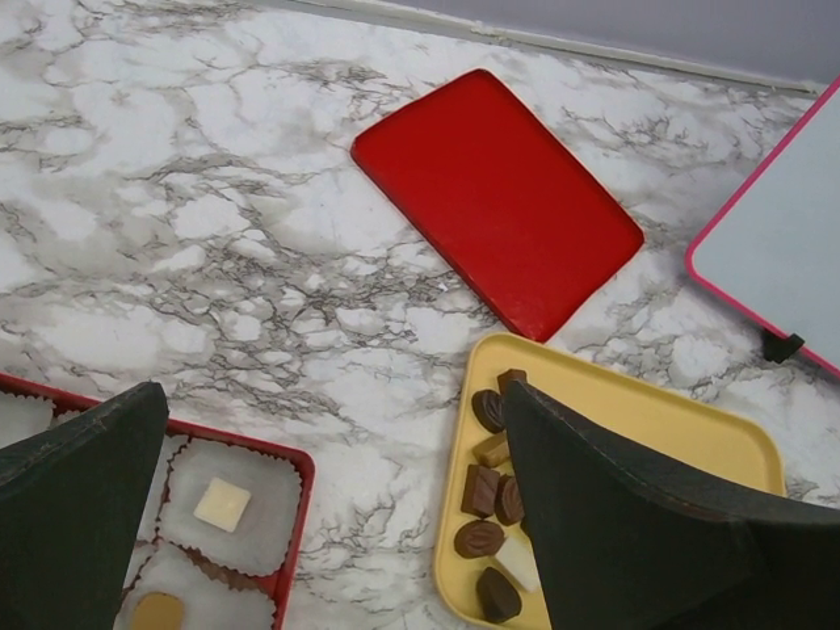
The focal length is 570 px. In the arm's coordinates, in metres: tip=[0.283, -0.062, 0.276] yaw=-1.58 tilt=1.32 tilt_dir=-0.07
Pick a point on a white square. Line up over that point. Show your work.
White square: at (222, 504)
Going straight down, the gripper lands at: (243, 510)
Offset right in the image ≈ -0.014 m
Offset up in the image ≈ 0.004 m
Image right, in the arm's axes = (cos(yaw), sin(yaw)) = (cos(-1.58), sin(-1.58)) = (-0.009, -1.000)
Image up, in the arm's axes = (-sin(yaw), cos(yaw)) = (1.000, -0.009)
Move = offset right × image right + offset up × image up = -0.014 × (-0.009, -1.000) + 0.004 × (1.000, -0.009) = (0.004, 0.014) m
New position = tip + move = (0.283, -0.062) + (0.004, 0.014) = (0.287, -0.048) m
Length of the move = √(0.004² + 0.014²) = 0.015 m
Lined up before moving (within 0.02 m)? 0.015 < 0.02, so yes
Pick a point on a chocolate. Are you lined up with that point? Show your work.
Chocolate: at (481, 537)
Going straight down, the gripper lands at: (243, 510)
Offset right in the image ≈ 0.165 m
Offset up in the image ≈ -0.012 m
Image right, in the arm's axes = (cos(yaw), sin(yaw)) = (cos(-1.58), sin(-1.58)) = (-0.009, -1.000)
Image up, in the arm's axes = (-sin(yaw), cos(yaw)) = (1.000, -0.009)
Move = offset right × image right + offset up × image up = 0.165 × (-0.009, -1.000) + (-0.012) × (1.000, -0.009) = (-0.013, -0.165) m
New position = tip + move = (0.283, -0.062) + (-0.013, -0.165) = (0.270, -0.227) m
Length of the move = √((-0.013)² + (-0.165)²) = 0.166 m
Lined up (within 0.02 m)? 0.166 ≥ 0.02, so no
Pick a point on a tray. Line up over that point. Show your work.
Tray: at (530, 230)
Going straight down, the gripper lands at: (243, 510)
Offset right in the image ≈ 0.246 m
Offset up in the image ≈ 0.262 m
Image right, in the arm's axes = (cos(yaw), sin(yaw)) = (cos(-1.58), sin(-1.58)) = (-0.009, -1.000)
Image up, in the arm's axes = (-sin(yaw), cos(yaw)) = (1.000, -0.009)
Move = offset right × image right + offset up × image up = 0.246 × (-0.009, -1.000) + 0.262 × (1.000, -0.009) = (0.260, -0.248) m
New position = tip + move = (0.283, -0.062) + (0.260, -0.248) = (0.543, -0.310) m
Length of the move = √(0.260² + (-0.248)²) = 0.359 m
Lined up before moving (within 0.02 m)? 0.359 ≥ 0.02, so no
